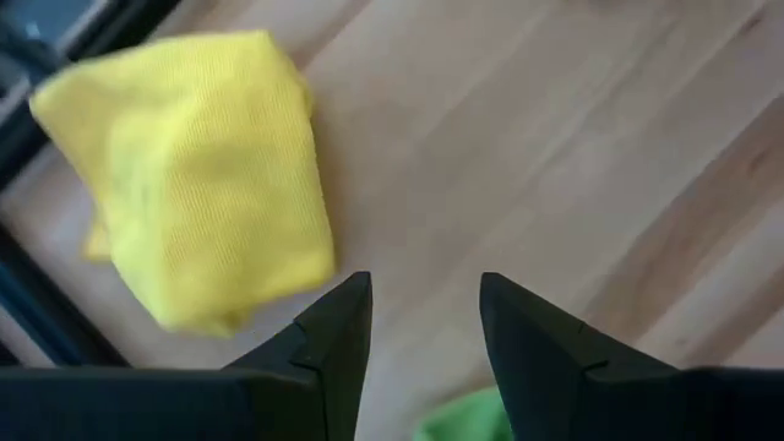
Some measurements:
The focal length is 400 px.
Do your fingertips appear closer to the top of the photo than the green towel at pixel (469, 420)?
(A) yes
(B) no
A
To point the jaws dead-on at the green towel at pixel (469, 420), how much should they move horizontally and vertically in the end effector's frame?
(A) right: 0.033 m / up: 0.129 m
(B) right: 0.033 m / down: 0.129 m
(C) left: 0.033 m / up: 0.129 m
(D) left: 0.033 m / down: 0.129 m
B
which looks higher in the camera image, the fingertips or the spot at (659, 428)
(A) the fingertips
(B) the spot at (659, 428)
A
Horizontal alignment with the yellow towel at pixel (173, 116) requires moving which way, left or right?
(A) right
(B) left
B
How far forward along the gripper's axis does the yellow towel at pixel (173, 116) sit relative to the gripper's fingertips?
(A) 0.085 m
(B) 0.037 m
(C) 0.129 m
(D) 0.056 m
C
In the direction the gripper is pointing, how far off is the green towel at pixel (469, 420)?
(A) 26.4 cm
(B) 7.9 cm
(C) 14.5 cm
B
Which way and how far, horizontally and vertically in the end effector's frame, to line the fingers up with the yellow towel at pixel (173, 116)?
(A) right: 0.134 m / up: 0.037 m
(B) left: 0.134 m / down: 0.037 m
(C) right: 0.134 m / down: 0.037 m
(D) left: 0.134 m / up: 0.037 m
D
